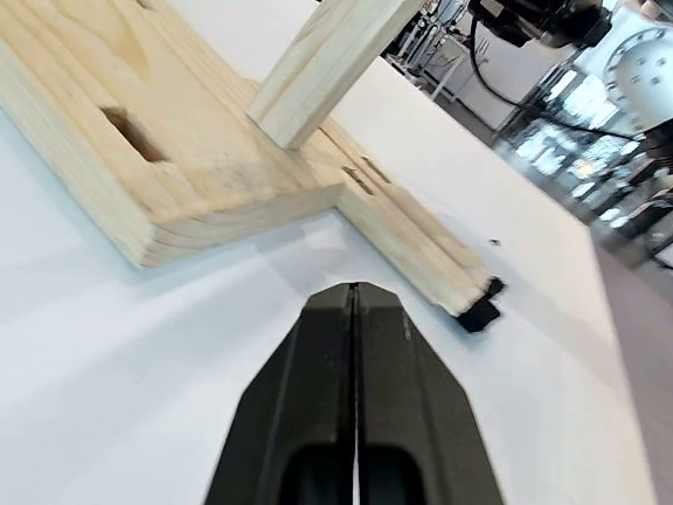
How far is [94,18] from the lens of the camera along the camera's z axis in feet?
0.66

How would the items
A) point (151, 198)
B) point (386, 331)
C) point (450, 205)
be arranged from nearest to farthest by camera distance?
1. point (386, 331)
2. point (151, 198)
3. point (450, 205)

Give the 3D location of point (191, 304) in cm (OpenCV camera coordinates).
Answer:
(-6.0, 2.2, 14.8)

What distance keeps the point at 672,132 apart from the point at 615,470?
0.24 meters

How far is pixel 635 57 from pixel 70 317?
0.36 metres

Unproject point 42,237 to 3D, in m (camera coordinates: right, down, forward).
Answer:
(-0.108, -0.005, 0.135)

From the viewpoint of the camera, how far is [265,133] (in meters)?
0.22

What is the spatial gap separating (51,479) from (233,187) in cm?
12.1

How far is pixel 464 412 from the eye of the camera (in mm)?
58

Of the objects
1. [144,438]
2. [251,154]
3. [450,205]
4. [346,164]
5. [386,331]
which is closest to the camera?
[386,331]

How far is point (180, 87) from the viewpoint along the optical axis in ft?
0.67

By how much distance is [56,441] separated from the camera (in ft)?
0.32

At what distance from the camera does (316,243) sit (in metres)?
0.22

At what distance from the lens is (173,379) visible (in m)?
0.12

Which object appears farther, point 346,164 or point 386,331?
point 346,164

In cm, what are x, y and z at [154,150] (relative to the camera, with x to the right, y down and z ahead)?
(-8.0, -4.5, 16.2)

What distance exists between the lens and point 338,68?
199mm

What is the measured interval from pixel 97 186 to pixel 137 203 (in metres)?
0.02

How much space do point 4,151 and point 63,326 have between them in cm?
8.6

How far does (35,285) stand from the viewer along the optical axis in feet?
0.41

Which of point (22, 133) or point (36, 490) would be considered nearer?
point (36, 490)

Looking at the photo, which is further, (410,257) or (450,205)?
(450,205)

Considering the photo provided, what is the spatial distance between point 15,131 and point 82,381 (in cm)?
12.0
